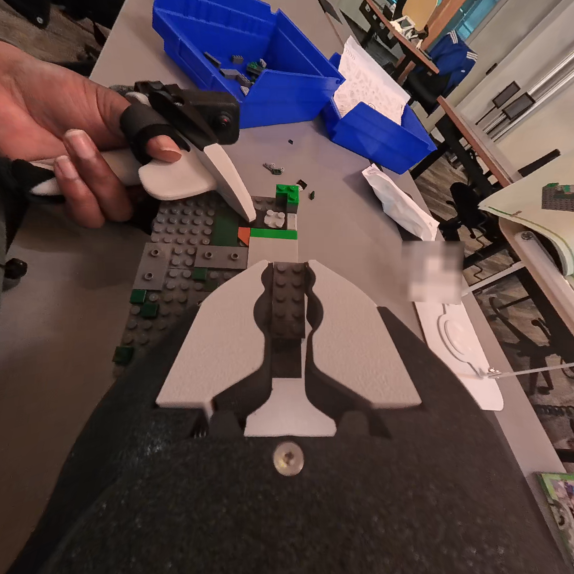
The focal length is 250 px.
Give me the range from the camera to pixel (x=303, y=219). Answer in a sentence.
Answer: Pixel (x=303, y=219) lies at roughly 39.8 cm from the camera.
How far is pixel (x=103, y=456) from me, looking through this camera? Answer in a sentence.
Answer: In this image, the depth of pixel (x=103, y=456) is roughly 5.4 cm.
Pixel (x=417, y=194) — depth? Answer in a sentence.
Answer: The range from the camera to pixel (x=417, y=194) is 72.1 cm.
